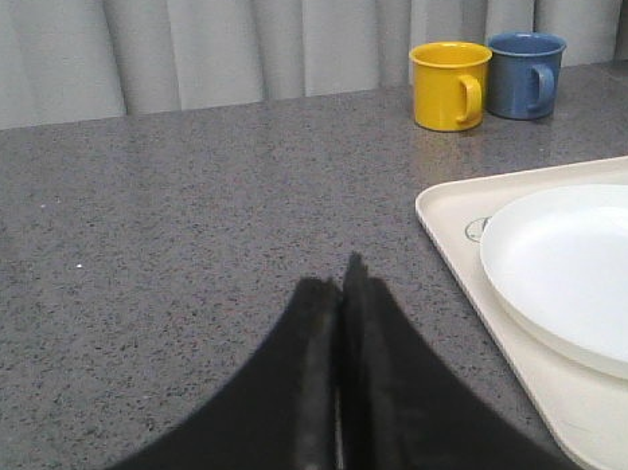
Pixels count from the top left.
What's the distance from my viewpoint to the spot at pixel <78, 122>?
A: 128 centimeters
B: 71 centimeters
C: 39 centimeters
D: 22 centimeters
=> B: 71 centimeters
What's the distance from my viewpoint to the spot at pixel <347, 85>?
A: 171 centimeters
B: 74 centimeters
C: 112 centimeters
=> B: 74 centimeters
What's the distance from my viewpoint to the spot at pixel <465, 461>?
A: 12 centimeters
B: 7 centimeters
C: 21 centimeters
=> B: 7 centimeters
